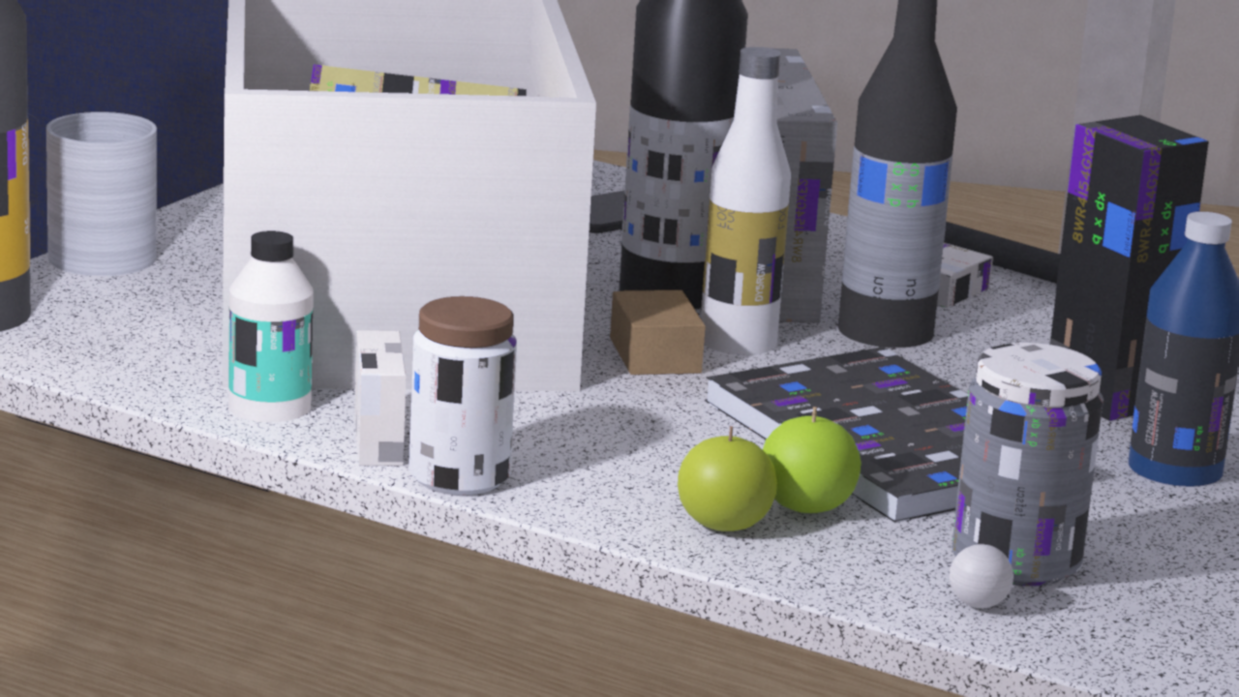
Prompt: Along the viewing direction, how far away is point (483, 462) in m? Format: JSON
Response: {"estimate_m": 1.93}

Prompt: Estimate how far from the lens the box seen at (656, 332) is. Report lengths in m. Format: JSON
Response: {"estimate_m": 2.15}

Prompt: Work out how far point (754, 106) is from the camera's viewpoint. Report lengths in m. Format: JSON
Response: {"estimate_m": 2.16}

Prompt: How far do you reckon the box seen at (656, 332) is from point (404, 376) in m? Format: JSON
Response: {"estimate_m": 0.27}

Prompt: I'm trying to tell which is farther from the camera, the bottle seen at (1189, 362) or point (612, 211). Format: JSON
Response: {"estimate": "point (612, 211)"}

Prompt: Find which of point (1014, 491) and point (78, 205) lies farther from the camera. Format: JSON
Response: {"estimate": "point (78, 205)"}

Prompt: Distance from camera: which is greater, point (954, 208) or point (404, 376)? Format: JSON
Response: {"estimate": "point (954, 208)"}

